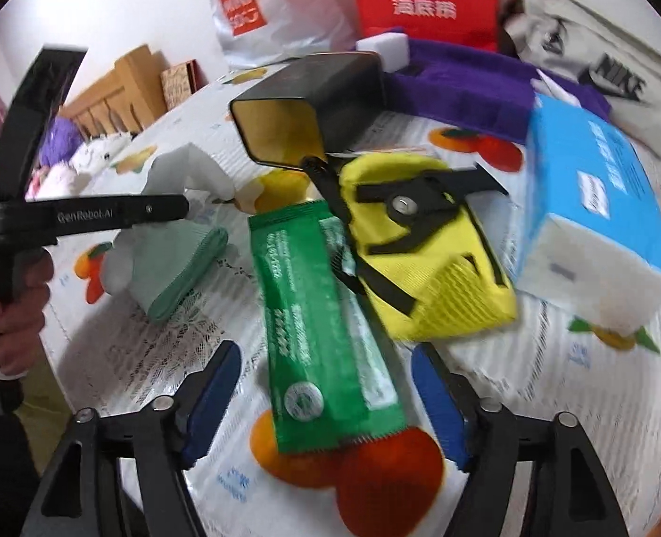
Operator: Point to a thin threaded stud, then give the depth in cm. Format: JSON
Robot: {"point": null, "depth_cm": null}
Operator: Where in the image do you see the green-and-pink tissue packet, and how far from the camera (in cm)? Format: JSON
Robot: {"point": null, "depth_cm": null}
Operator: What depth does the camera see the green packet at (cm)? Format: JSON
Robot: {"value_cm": 12}
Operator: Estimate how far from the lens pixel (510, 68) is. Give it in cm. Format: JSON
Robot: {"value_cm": 27}
